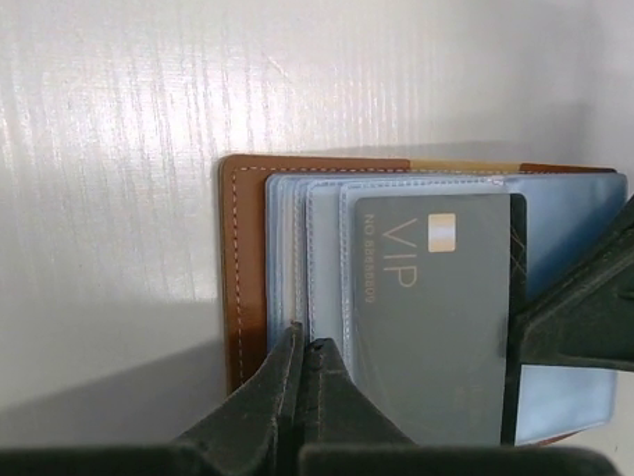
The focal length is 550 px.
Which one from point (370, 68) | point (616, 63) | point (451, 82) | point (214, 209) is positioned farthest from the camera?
point (616, 63)

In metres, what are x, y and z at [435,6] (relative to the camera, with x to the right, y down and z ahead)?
(0.041, -0.079, 0.191)

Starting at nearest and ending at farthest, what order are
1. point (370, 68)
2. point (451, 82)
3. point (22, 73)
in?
point (22, 73) < point (370, 68) < point (451, 82)

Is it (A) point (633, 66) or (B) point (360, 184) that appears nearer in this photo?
(B) point (360, 184)

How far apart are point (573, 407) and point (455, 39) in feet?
0.440

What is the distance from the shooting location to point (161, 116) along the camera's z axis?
134 mm

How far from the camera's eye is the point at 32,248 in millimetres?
118

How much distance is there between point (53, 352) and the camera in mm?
120

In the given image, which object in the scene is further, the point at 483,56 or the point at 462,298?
the point at 483,56

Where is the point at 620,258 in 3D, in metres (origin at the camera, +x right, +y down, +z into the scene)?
(0.090, 0.006, 0.156)

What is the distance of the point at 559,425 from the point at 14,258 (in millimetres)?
165

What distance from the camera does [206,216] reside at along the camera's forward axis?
142 mm

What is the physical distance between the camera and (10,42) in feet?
0.376

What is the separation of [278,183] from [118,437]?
0.074 m

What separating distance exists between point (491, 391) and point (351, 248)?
6.3 centimetres

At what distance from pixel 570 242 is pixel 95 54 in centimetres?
14.7

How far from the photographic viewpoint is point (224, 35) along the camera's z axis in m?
0.143

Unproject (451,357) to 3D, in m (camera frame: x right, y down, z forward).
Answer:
(0.039, 0.034, 0.153)

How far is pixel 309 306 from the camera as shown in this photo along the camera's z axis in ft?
0.472

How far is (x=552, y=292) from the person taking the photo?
0.161m

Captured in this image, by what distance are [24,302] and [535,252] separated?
14.0cm

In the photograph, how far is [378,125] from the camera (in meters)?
0.177

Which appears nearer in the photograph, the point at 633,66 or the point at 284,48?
the point at 284,48
